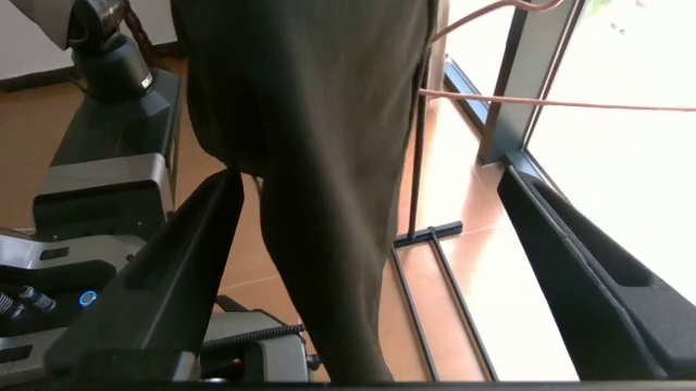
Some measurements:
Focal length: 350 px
closer one? the spot at (519, 64) / the spot at (99, 87)
the spot at (99, 87)

Under 80 centimeters from the camera, the spot at (535, 153)?
no

The spot at (491, 164) or the spot at (171, 87): which one is nearer the camera?
the spot at (171, 87)

What's the distance to the spot at (156, 115) from the camera position in centimetres?
50.3 centimeters

What depth does the camera see the spot at (37, 249) at in centimetres?
36.9 centimeters

